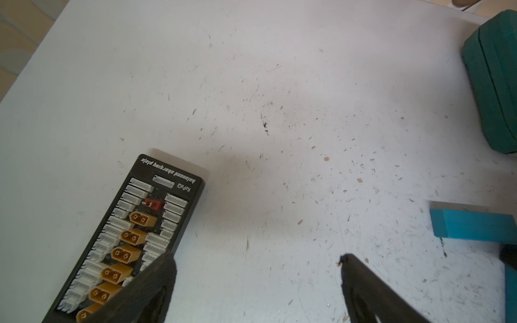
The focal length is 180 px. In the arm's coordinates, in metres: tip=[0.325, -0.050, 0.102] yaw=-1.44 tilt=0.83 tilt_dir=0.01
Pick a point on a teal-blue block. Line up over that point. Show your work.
Teal-blue block: at (456, 224)
Where the gripper would land: (245, 246)
Error right in the picture: about 0.232 m
Error up in the picture: about 0.019 m
Picture right, in the arm's axes = (cos(yaw), sin(yaw)) = (cos(-1.44), sin(-1.44)) = (0.130, -0.991)
Picture up, in the arm's axes = (-sin(yaw), cos(yaw)) = (0.991, 0.130)
Move = error right * picture right + error up * picture up = 0.232 * (0.130, -0.991) + 0.019 * (0.991, 0.130) = (0.049, -0.227) m
New position = tip + move = (0.325, -0.050) + (0.049, -0.227) = (0.374, -0.277) m
Length of the move = sqrt(0.049^2 + (-0.227)^2) = 0.232 m
Lined up before moving (within 0.02 m)? 0.232 >= 0.02, so no
